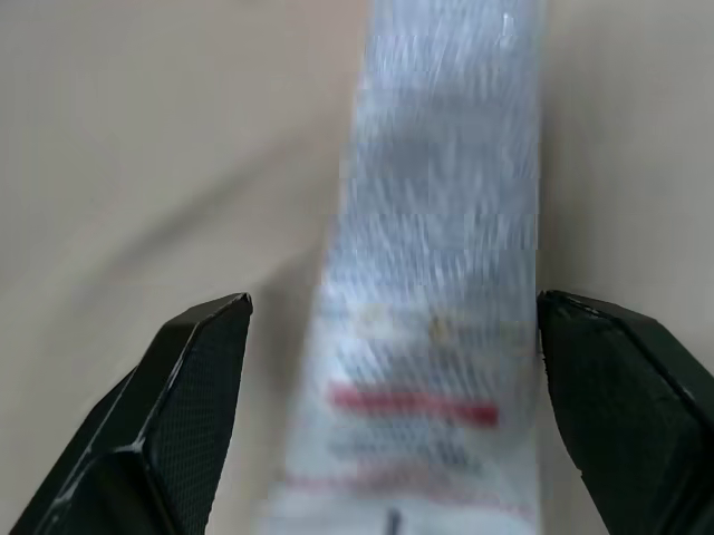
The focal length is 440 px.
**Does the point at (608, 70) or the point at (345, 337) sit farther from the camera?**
the point at (608, 70)

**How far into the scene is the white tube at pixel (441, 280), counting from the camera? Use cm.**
roughly 8.2 cm

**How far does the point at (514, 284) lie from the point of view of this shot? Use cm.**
roughly 8.3 cm

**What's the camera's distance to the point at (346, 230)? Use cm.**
roughly 8.5 cm

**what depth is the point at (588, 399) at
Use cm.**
roughly 7.7 cm

